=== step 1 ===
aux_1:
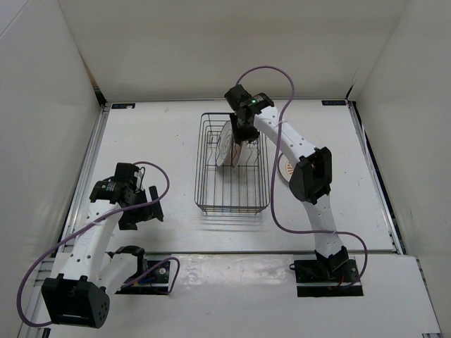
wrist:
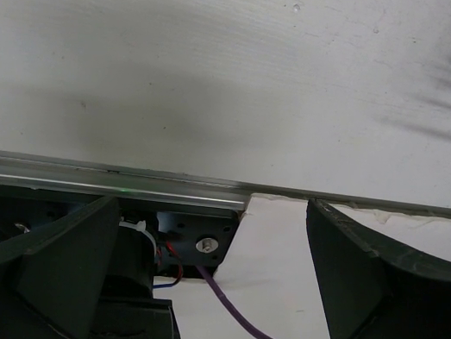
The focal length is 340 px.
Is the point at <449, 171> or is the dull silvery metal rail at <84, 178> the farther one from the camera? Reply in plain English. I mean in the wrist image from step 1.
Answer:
Comparing the point at <449, 171> with the dull silvery metal rail at <84, 178>, the object at greater depth is the point at <449, 171>.
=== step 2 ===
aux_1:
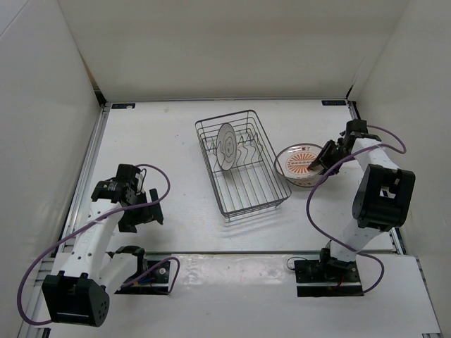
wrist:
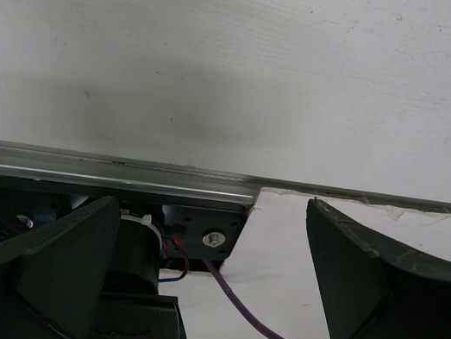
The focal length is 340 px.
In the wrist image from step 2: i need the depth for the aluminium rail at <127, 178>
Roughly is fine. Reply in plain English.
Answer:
From where the picture was taken, the aluminium rail at <127, 178> is about 10 inches away.
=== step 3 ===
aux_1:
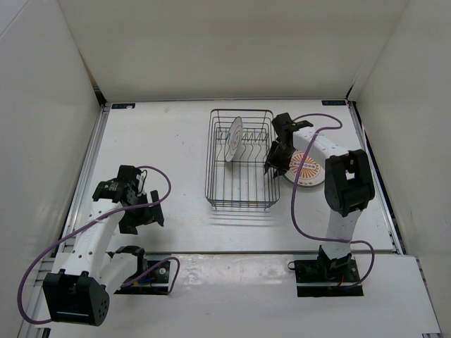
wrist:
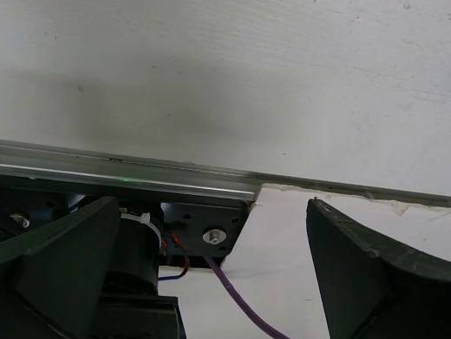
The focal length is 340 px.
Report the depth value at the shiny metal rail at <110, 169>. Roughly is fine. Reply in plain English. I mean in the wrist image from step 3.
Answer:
The depth of the shiny metal rail at <110, 169> is 9 inches.
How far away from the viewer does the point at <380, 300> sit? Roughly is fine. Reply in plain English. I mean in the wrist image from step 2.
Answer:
The depth of the point at <380, 300> is 3 inches.
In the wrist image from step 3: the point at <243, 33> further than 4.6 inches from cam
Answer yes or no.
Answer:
yes
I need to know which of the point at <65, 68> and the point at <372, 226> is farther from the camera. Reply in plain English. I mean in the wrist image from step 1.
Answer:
Measured from the camera, the farther of the point at <65, 68> and the point at <372, 226> is the point at <372, 226>.
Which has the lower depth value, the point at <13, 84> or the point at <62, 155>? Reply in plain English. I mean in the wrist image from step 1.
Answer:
Between the point at <13, 84> and the point at <62, 155>, the lens is nearest to the point at <13, 84>.
